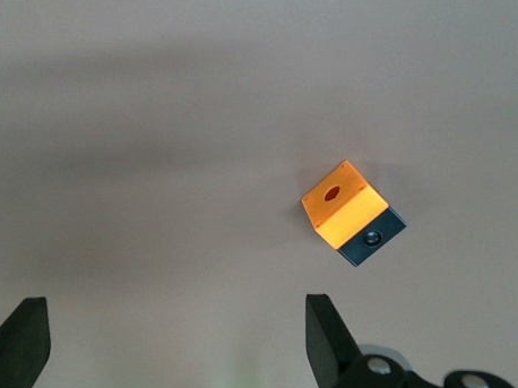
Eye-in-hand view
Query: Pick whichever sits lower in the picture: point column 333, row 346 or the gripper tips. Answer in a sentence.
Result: In the picture, point column 333, row 346 appears lower than the gripper tips.
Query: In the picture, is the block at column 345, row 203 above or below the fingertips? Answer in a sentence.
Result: The block at column 345, row 203 appears above the fingertips in the picture.
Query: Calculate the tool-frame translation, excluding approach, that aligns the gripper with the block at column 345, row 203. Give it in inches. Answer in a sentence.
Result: Shift 6.0 inches right and 1.3 inches down.
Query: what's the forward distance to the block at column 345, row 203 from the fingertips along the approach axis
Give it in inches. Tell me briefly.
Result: 10.7 inches ahead.
